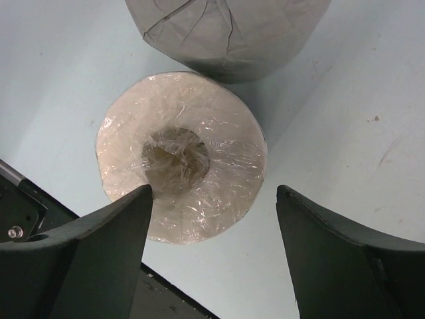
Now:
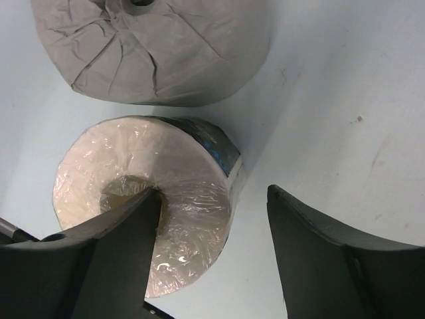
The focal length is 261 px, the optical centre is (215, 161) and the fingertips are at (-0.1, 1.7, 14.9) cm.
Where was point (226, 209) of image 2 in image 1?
[261, 170]
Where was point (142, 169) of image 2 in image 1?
[191, 121]
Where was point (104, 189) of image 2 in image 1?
[150, 135]
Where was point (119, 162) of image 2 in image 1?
[169, 112]
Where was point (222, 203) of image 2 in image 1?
[260, 164]
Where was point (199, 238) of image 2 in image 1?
[233, 193]
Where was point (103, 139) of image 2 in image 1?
[157, 89]
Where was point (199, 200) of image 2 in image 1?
[240, 158]
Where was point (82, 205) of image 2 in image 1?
[124, 149]
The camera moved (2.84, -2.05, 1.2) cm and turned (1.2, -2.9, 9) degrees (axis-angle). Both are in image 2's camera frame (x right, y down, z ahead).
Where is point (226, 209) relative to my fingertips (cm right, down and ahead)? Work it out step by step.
In image 1: (261, 170)
Lens distortion: small
With the camera's turn undone = (261, 170) rotated by (-1.2, 2.9, -9) degrees = (276, 167)
Disparity in x = 276 − 226 = 50 px
Pixels from centre = 276 − 215 = 61 px
Depth = (focal length × move right − pixels from centre × move ahead) / disparity = (261 × 2.84 − 61 × 1.2) / 50 = (741.24 − 73.2) / 50 = 668.04 / 50 = 13.4 cm
Right of the camera = (x − centre x) × depth / focal length = (226 − 215) × 13.4 / 261 = 0.6 cm
Down from the camera = (y − centre y) × depth / focal length = (209 − 161) × 13.4 / 261 = 2.5 cm
Offset = (right, down, depth) − fingertips = (0.6, 2.5, 13.4) − (-0.1, 1.7, 14.9) = (0.7, 0.8, -1.5) cm
Between the fingers? yes
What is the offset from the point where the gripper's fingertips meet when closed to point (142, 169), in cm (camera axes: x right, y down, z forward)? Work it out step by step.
In image 1: (191, 121)
Lens distortion: small
With the camera's turn undone = (191, 121) rotated by (-1.2, 2.9, -9) degrees = (199, 130)
Disparity in x = 199 − 142 = 57 px
Pixels from centre = 199 − 215 = -16 px
Depth = (focal length × move right − pixels from centre × move ahead) / disparity = (261 × 2.84 − (-16) × 1.2) / 57 = (741.24 − (-19.2)) / 57 = 760.44 / 57 = 13.3 cm
Right of the camera = (x − centre x) × depth / focal length = (142 − 215) × 13.3 / 261 = -3.7 cm
Down from the camera = (y − centre y) × depth / focal length = (169 − 161) × 13.3 / 261 = 0.4 cm
Offset = (right, down, depth) − fingertips = (-3.7, 0.4, 13.3) − (-0.1, 1.7, 14.9) = (-3.6, -1.3, -1.6) cm
Between the fingers? no
